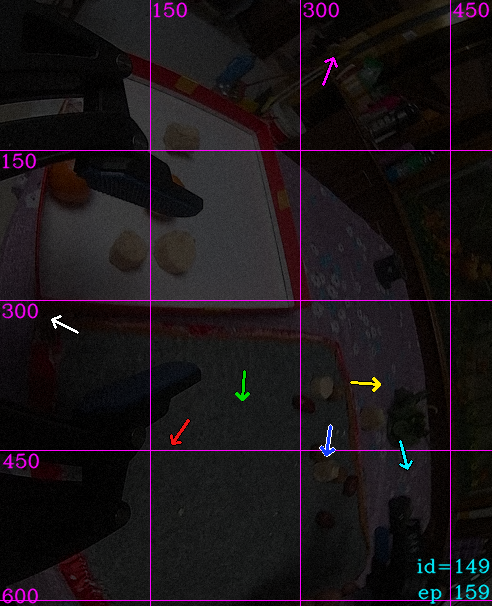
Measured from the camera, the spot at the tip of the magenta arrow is 58.0 inches away.
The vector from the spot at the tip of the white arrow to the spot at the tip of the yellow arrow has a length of 19.8 inches.
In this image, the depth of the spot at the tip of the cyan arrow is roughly 19.5 inches.
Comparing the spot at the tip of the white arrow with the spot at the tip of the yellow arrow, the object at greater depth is the spot at the tip of the yellow arrow.
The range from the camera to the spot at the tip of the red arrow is 7.4 inches.
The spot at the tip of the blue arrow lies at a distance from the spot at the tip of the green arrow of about 4.9 inches.
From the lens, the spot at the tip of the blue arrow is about 10.9 inches away.
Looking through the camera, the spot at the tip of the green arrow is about 9.6 inches away.
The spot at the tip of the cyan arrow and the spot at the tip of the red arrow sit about 22.7 inches from each other.
